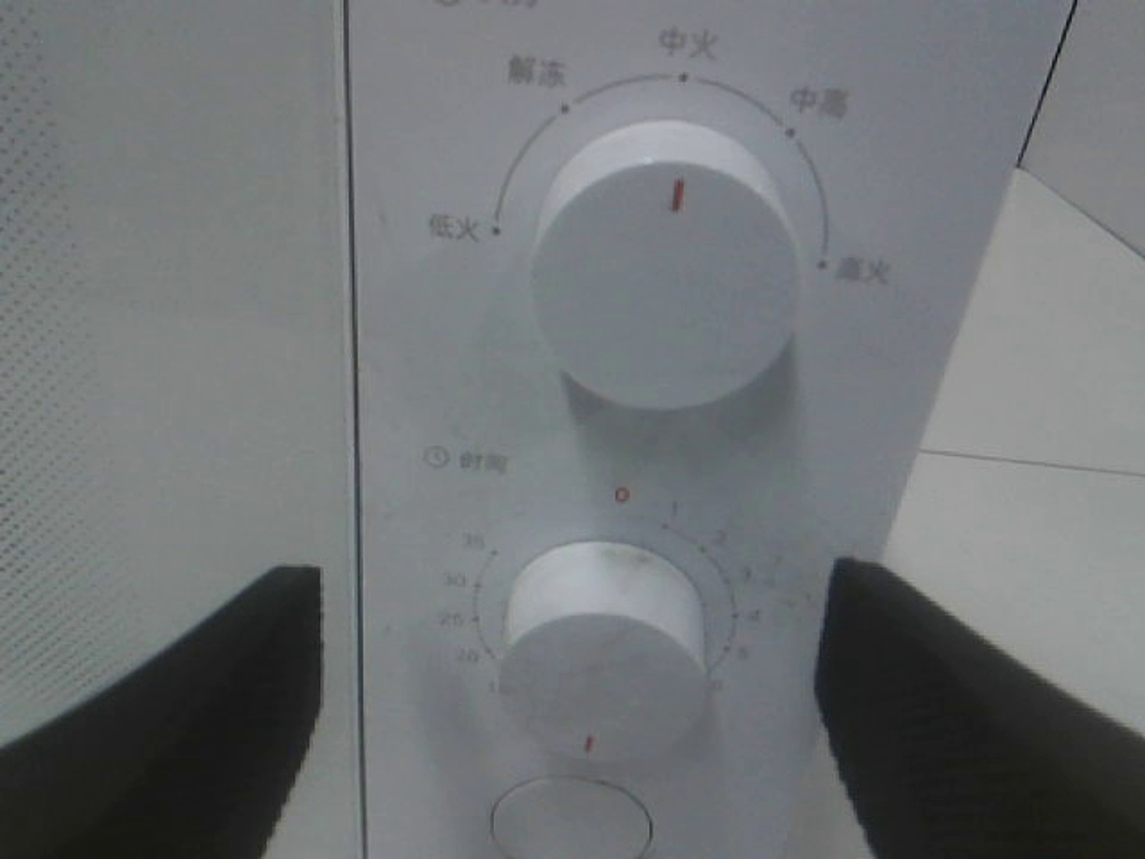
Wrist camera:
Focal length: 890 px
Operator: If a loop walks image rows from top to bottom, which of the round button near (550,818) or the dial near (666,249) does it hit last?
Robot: the round button
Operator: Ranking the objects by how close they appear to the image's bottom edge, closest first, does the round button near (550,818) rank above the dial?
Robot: yes
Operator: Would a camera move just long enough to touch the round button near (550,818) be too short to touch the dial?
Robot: no
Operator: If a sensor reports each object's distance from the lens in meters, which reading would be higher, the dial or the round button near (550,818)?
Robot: the round button
